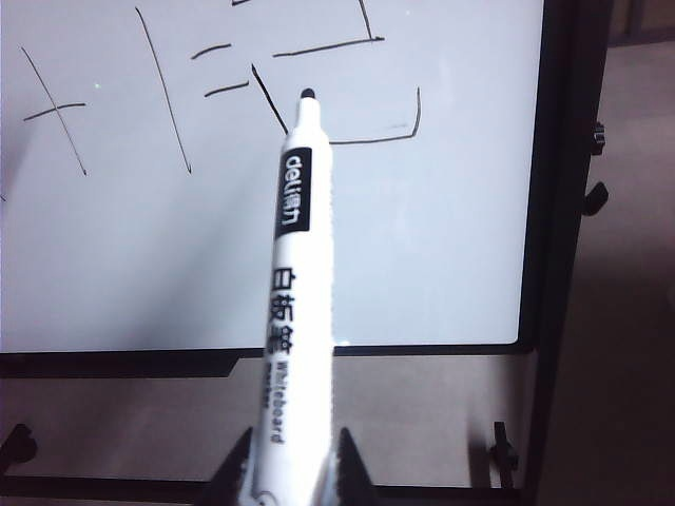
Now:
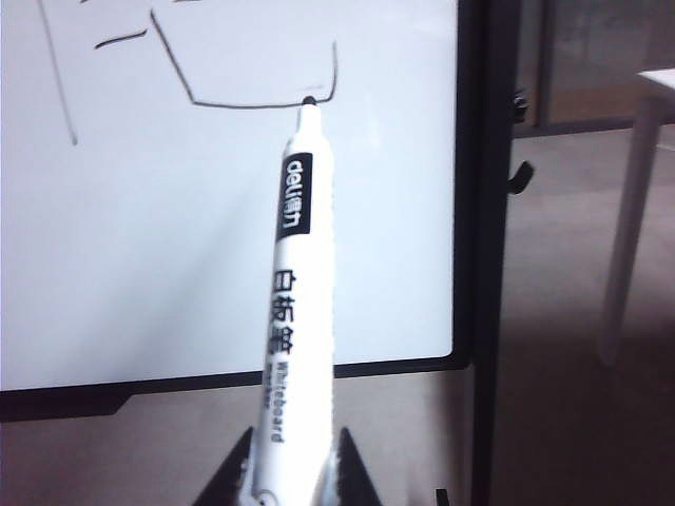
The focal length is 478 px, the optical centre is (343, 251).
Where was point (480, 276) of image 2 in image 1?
[548, 282]
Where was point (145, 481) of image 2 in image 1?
[235, 395]
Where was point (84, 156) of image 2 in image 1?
[198, 182]
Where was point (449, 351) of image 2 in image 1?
[515, 339]
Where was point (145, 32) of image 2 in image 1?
[247, 82]
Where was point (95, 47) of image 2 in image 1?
[205, 96]
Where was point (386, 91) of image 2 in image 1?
[466, 124]
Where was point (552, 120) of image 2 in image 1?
[644, 26]
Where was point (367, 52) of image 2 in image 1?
[450, 91]
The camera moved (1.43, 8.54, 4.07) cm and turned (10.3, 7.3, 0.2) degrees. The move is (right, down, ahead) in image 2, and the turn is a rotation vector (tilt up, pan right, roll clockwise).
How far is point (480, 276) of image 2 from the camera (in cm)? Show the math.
Match in image 1: (548, 282)
Lens distortion: small
With the camera's turn undone = (548, 282) rotated by (-10.3, -7.3, -0.2) degrees = (484, 366)
Parallax in y = 366 - 276 = 90 px
Pixels from centre = 366 - 251 = 115 px
Depth = (focal length · move down - pixels from centre · move ahead) / parallax = (478 · 8.54 - 115 · 4.07) / 90 = (4082.12 - 468.05) / 90 = 3614.07 / 90 = 40.2 cm
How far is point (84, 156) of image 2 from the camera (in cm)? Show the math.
Match in image 1: (198, 182)
Lens distortion: small
With the camera's turn undone = (198, 182) rotated by (-10.3, -7.3, -0.2) degrees = (130, 268)
Parallax in y = 268 - 156 = 112 px
Pixels from centre = 268 - 251 = 17 px
Depth = (focal length · move down - pixels from centre · move ahead) / parallax = (478 · 8.54 - 17 · 4.07) / 112 = (4082.12 - 69.19) / 112 = 4012.93 / 112 = 35.8 cm
